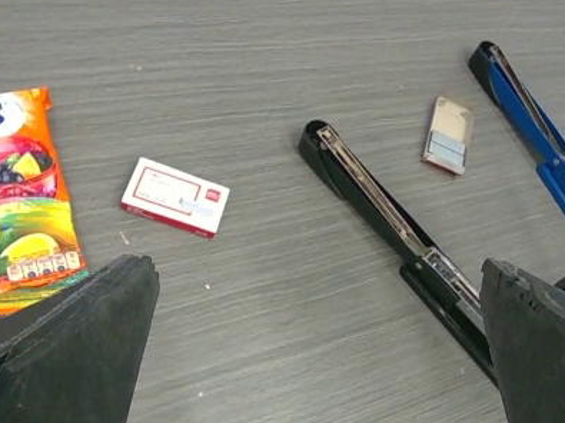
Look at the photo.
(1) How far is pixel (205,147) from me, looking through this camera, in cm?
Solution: The camera is 44.6 centimetres from pixel (205,147).
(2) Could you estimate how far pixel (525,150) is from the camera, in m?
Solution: Close to 0.549 metres.
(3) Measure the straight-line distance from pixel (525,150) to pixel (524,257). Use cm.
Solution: It's about 12.0 centimetres.
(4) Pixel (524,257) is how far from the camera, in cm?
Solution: The depth is 49.6 centimetres.
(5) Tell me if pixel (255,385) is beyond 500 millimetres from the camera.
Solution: no
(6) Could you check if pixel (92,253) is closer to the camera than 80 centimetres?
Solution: yes
